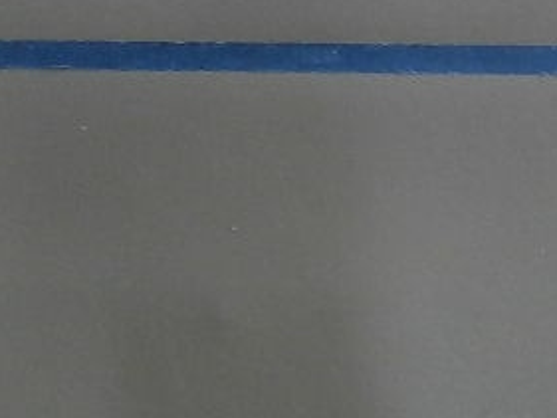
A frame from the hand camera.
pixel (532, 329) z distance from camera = 308 mm
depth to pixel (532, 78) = 296 mm
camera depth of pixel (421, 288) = 312 mm
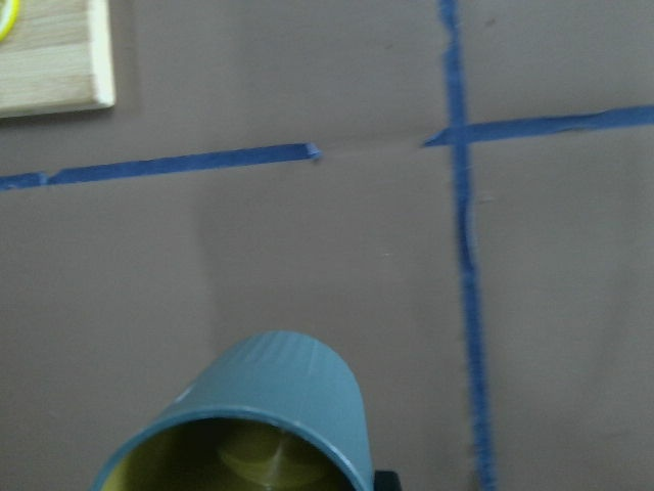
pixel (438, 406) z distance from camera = 275 mm
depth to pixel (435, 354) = 272 mm
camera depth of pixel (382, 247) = 273 mm
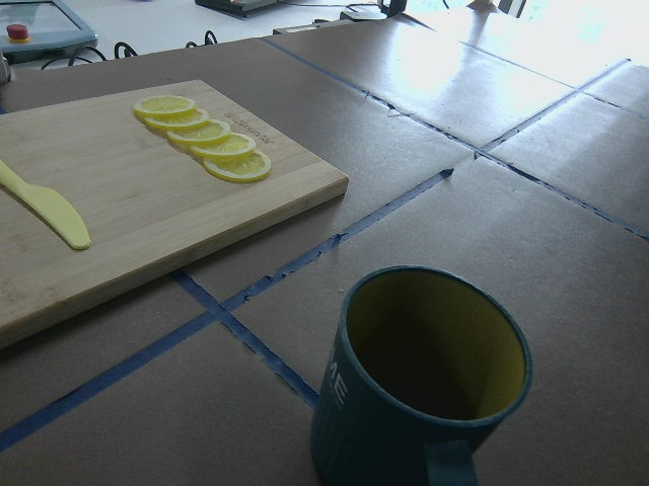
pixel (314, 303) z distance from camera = 330 mm
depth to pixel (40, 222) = 320 mm
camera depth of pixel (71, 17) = 862 mm
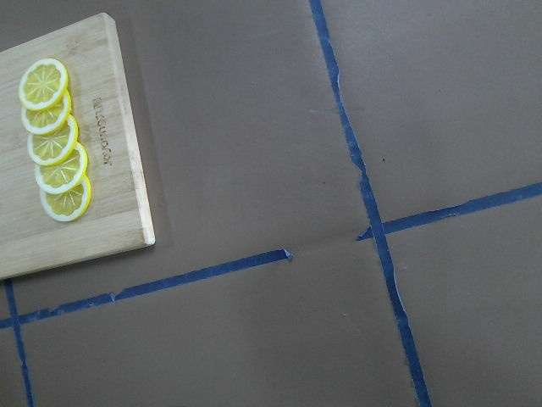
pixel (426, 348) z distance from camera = 329 mm
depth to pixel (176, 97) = 391 mm
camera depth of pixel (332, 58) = 356 mm
